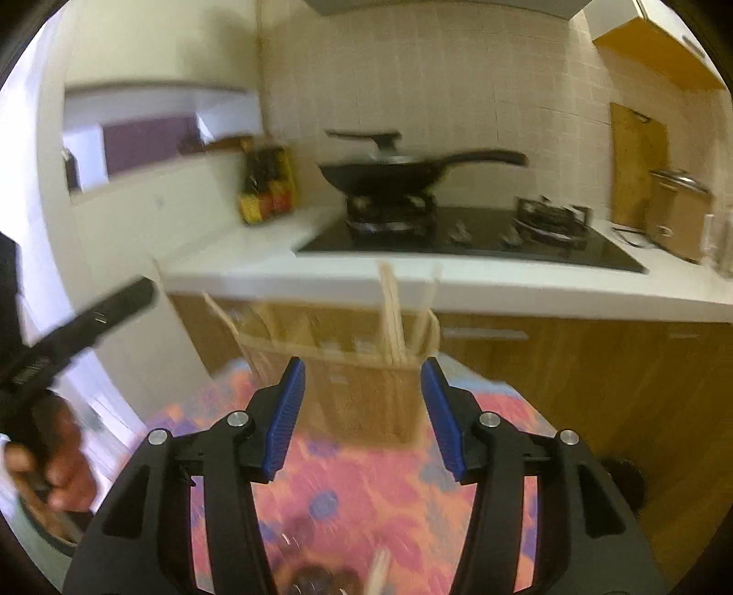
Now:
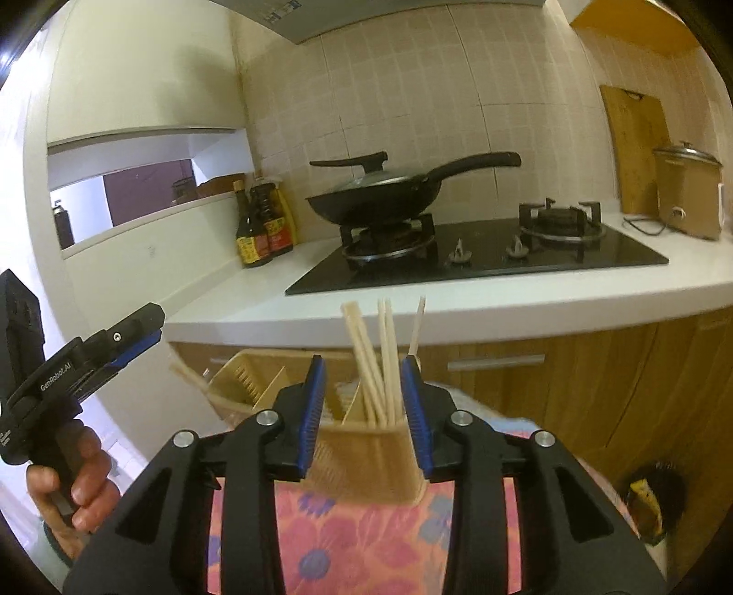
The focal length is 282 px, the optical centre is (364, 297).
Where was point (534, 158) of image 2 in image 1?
[537, 158]
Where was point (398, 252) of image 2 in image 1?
[400, 227]
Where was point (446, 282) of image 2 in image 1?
[448, 258]
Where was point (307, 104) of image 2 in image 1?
[324, 75]
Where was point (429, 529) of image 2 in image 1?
[429, 473]
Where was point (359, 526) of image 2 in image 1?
[366, 470]
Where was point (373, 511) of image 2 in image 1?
[378, 456]
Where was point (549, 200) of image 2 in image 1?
[543, 198]
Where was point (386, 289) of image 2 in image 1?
[393, 258]
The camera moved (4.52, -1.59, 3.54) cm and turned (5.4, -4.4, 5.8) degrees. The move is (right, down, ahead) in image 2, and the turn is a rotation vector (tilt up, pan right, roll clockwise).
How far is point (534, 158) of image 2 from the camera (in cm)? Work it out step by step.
Same point in image 1: (537, 158)
Lens distortion: too large to triangulate
Depth by eye ≈ 67.8 cm
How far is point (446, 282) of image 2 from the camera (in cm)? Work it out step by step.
Same point in image 1: (448, 258)
Lens distortion: small
Corrected for the turn = (448, 258) rotated by (-5.4, 4.4, -5.8) degrees = (468, 275)
Shift in x = 468 - 446 = 22 px
Pixels from centre = 468 - 364 = 104 px
Depth = (focal length × move right - pixels from centre × move ahead) / shift = (282 × 4.52 - 104 × 3.54) / 22 = (1274.64 - 368.16) / 22 = 906.48 / 22 = 41.2 cm
